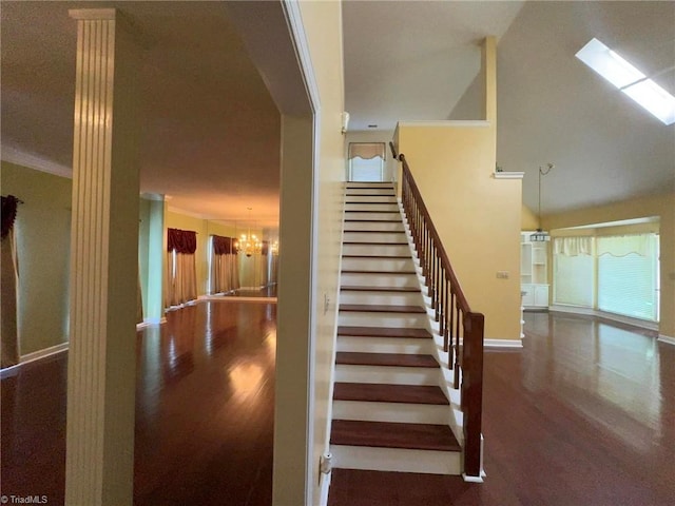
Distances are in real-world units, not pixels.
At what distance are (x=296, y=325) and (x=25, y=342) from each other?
4.77 m

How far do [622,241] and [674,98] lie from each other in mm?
4607

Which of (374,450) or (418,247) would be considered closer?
(374,450)

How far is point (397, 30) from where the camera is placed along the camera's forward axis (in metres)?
4.71

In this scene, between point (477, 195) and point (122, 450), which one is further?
point (477, 195)

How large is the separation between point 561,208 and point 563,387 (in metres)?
6.42

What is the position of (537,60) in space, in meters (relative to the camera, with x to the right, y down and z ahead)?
(2.99, -2.88, 4.73)

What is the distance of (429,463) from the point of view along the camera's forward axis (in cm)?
211

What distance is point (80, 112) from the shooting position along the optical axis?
1.40m

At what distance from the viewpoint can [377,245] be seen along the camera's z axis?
164 inches

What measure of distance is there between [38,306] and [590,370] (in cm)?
728

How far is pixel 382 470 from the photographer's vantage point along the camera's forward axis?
2131mm

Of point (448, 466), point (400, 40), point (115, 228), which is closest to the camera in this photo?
point (115, 228)

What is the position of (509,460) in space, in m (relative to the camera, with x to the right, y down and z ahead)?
(1.22, 1.47, 2.25)

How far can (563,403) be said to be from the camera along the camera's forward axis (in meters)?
3.11

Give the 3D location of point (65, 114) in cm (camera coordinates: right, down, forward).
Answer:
(-232, -118, 270)

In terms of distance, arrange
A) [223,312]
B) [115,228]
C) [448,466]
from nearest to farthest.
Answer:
[115,228] < [448,466] < [223,312]

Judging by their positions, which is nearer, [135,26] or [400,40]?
[135,26]

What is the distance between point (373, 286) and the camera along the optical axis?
368cm

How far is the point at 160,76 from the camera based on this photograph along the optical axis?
6.96 ft

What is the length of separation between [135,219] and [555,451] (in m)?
3.17

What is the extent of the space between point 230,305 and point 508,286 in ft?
23.0

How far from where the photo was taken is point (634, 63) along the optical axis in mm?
3834
